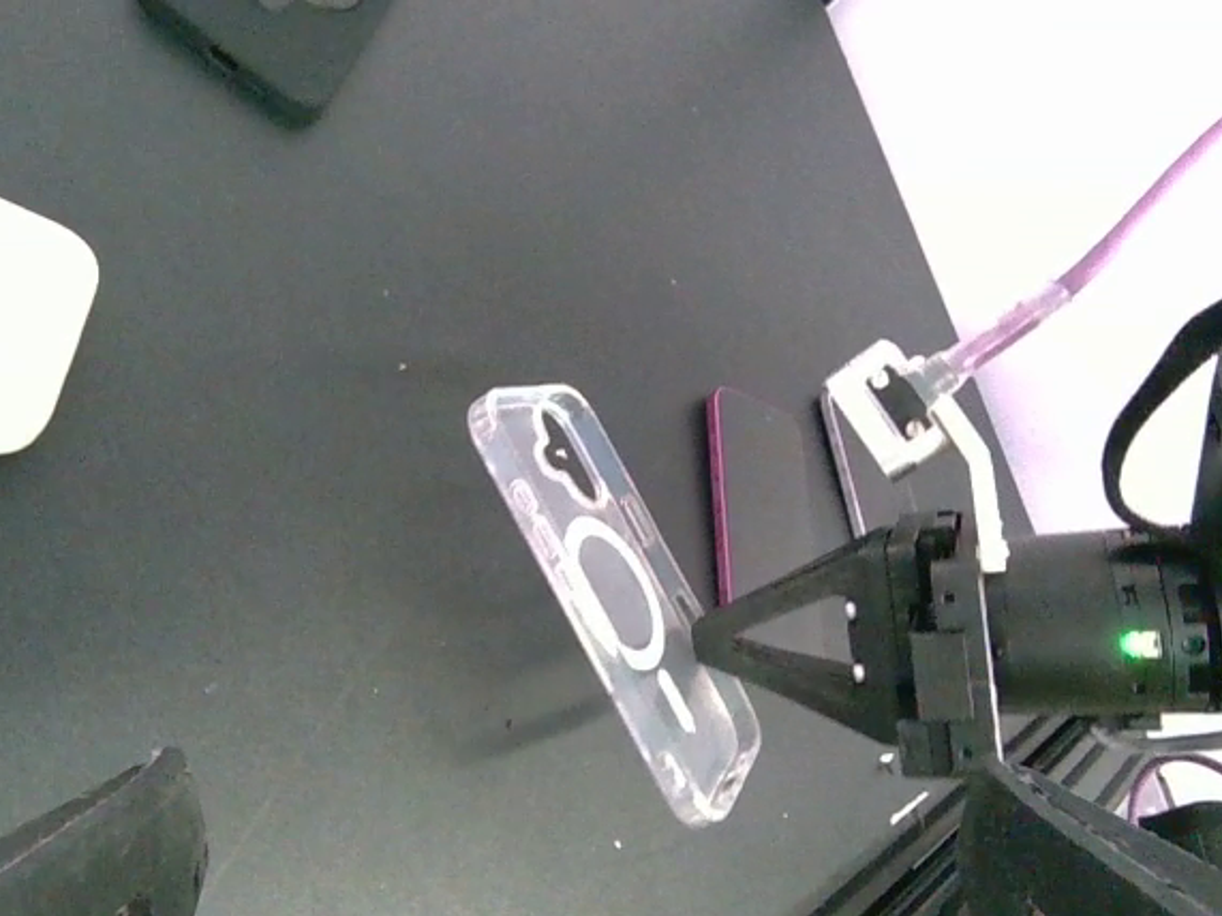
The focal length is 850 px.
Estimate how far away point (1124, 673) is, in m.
0.232
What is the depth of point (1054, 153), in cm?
71.0
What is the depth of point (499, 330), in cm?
36.4
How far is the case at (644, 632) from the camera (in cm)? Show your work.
Real size ~ 16.4 cm
Edges: (514, 388), (734, 800)
Size in pixels = sqrt((734 - 514)**2 + (800 - 388)**2) = 467 px
Distance = focal length * real size / size in pixels = 850 * 16.4 / 467 = 29.9 cm
